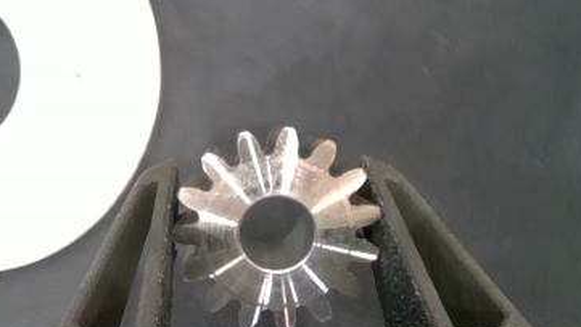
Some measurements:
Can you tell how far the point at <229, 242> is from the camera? 101 mm
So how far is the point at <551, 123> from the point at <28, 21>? 174 mm
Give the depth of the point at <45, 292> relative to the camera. 174 mm
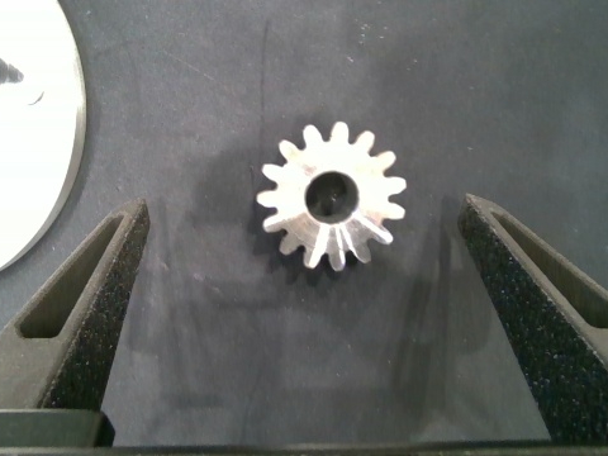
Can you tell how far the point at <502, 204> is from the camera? 144 mm
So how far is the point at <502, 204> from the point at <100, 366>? 131 mm
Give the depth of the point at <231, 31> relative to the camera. 133 mm
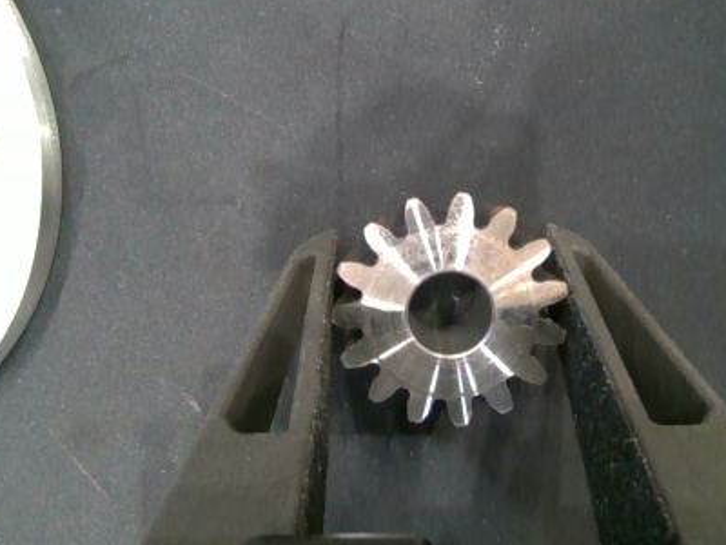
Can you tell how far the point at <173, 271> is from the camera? 131 mm
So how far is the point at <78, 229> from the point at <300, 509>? 92 mm
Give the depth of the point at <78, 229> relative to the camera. 131 mm
